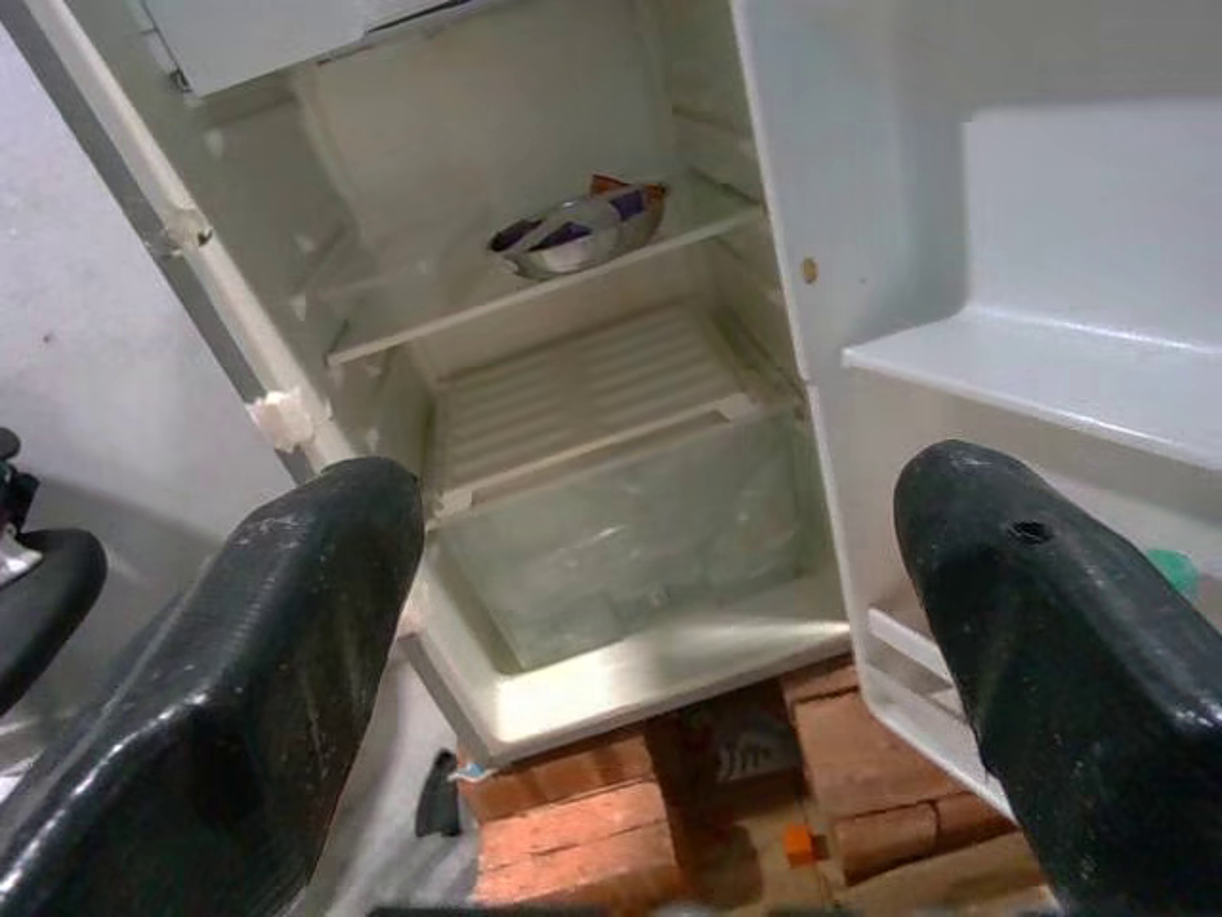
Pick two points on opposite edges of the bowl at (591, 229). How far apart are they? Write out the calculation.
True size ≈ 13.5 cm
Endpoints: (503, 259), (663, 206)
Size in the image = √((663 − 503)² + (259 − 206)²) = 169 px
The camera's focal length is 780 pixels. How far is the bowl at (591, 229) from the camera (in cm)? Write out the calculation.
Distance = focal length × true size / size in the image = 780 × 13.5 / 169 = 62.3 cm
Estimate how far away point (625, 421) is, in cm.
73.7
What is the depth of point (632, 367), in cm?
82.1
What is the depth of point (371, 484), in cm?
8.9
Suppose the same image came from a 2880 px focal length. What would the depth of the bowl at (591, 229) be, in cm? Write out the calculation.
Distance = focal length × true size / size in the image = 2880 × 13.5 / 169 = 230.1 cm
